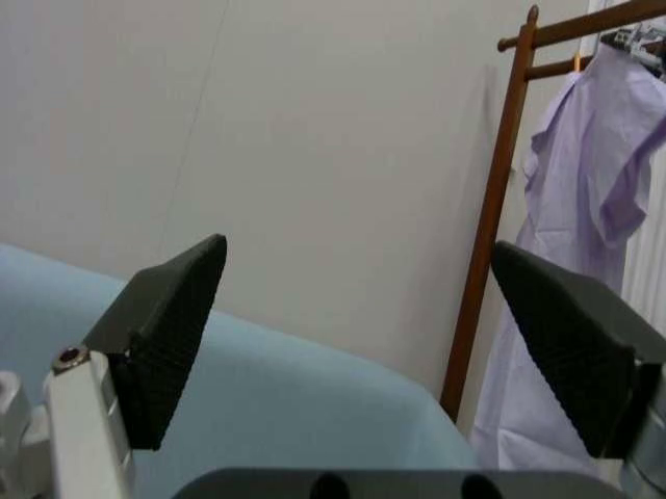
What's the camera's distance to the rack post at [488, 230] in centimetres? Format: JSON
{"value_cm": 92.1}

Can you measure the rack post at [488, 230] to pixel [335, 266] in centimetres? Format: JSON
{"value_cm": 47.7}

At what distance from the camera does pixel [338, 224] appear in centimetres? Format: JSON
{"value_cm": 70.8}

Distance from pixel [420, 303] to pixel [30, 365] in centimetres? Format: JSON
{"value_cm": 74.4}

depth from camera for pixel [378, 374]
Answer in centimetres. Format: JSON
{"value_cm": 73.1}

Tell me the distance between the camera and pixel [420, 303]. Answer in centimetres. Format: JSON
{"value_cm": 85.1}

